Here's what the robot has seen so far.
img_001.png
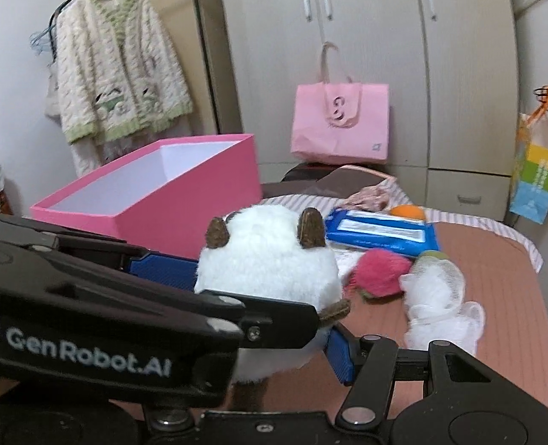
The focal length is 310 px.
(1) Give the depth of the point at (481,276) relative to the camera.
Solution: The distance from the camera to the point at (481,276) is 297mm.
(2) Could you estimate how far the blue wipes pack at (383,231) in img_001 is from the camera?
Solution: From where the picture was taken, the blue wipes pack at (383,231) in img_001 is about 323mm away.
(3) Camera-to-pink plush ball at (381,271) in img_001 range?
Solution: The camera sees the pink plush ball at (381,271) in img_001 at a depth of 276mm.
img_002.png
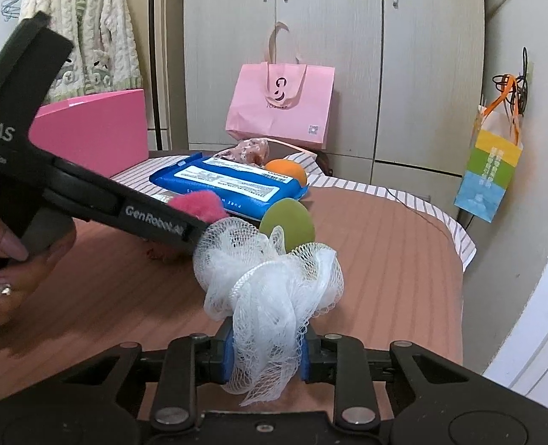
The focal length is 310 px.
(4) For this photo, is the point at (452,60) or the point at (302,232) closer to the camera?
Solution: When the point at (452,60) and the point at (302,232) are compared by distance to the camera, the closer is the point at (302,232).
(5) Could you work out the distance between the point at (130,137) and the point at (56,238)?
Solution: The vector from the point at (130,137) to the point at (56,238) has a length of 318mm.
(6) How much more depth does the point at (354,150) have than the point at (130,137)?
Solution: Compared with the point at (130,137), the point at (354,150) is farther from the lens by 642mm.
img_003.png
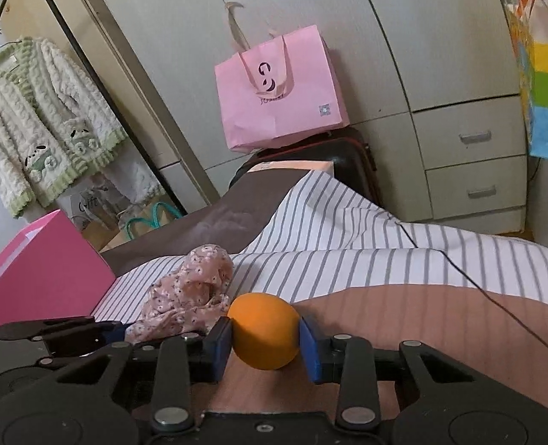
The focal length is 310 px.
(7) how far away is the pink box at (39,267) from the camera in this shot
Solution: The z-distance from the camera to the pink box at (39,267) is 263mm.
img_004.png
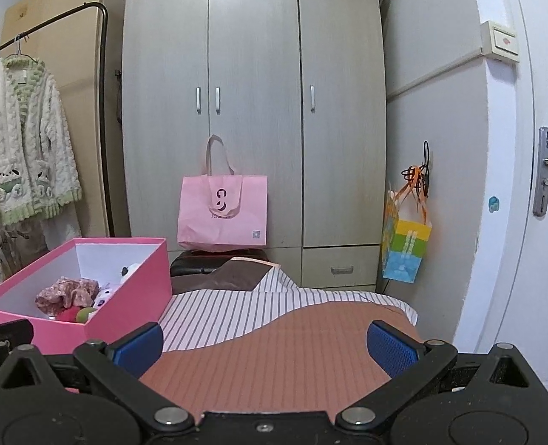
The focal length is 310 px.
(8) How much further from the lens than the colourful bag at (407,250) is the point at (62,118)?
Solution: The depth offset of the point at (62,118) relative to the colourful bag at (407,250) is 196mm.
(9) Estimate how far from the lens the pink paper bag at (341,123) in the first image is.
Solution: The pink paper bag at (341,123) in the first image appears at a camera distance of 972mm.
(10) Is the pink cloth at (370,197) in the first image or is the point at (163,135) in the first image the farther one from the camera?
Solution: Of the pink cloth at (370,197) in the first image and the point at (163,135) in the first image, the camera is farther from the point at (163,135) in the first image.
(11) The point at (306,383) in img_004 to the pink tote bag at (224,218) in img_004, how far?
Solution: The point at (306,383) in img_004 and the pink tote bag at (224,218) in img_004 are 815mm apart.
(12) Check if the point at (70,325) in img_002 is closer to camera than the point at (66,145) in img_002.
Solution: yes
